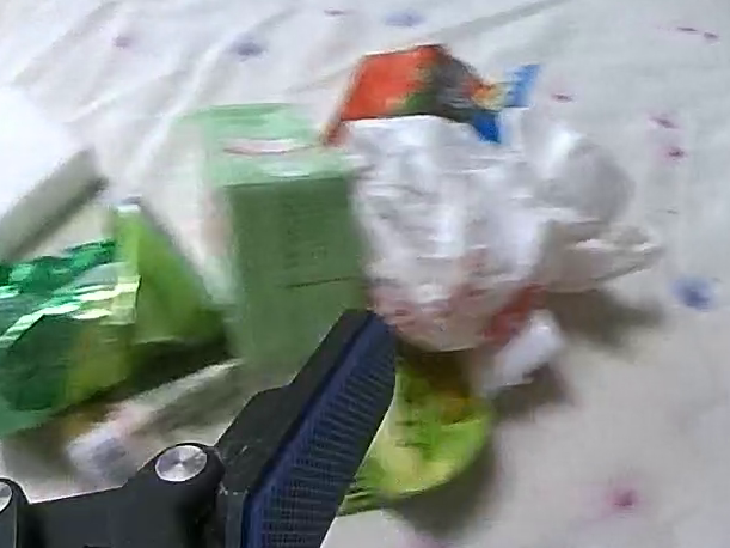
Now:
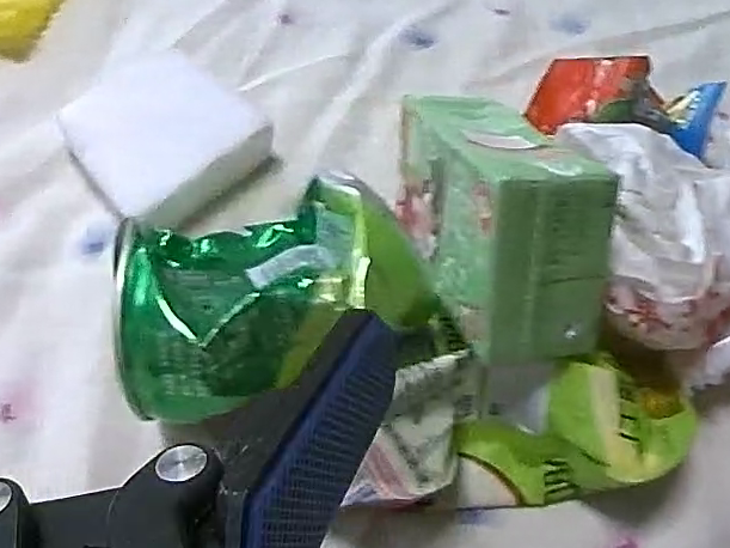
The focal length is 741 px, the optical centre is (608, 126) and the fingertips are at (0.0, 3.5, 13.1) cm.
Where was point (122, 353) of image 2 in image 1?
out of view
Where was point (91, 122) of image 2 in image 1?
out of view
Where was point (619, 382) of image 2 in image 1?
[408, 386]
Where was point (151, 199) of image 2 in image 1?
out of view
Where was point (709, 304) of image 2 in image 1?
[471, 301]
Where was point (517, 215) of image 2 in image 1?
[247, 220]
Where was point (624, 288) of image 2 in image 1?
[384, 289]
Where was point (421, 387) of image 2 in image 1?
[194, 396]
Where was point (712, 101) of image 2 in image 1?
[523, 84]
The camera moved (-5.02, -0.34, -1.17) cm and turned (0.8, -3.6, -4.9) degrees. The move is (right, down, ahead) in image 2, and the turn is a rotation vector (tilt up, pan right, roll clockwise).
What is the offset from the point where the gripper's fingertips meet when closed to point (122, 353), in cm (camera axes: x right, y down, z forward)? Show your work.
Match in image 1: out of view, so can't triangulate
Depth ~ 13.4 cm
Right of the camera ~ -10.9 cm
Down from the camera ~ 5.1 cm
From the fingertips = (right, down, depth) - fingertips = (-10.9, 5.1, 13.4) - (0.0, 3.5, 13.1) = (-10.9, 1.6, 0.3) cm
Between the fingers? no
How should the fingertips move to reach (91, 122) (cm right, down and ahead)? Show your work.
Match in image 1: out of view, so can't triangulate
Depth ~ 20.0 cm
Right of the camera ~ -17.0 cm
Down from the camera ~ -0.1 cm
From the fingertips = (right, down, depth) - fingertips = (-17.0, -0.1, 20.0) - (0.0, 3.5, 13.1) = (-17.0, -3.6, 6.9) cm
Between the fingers? no
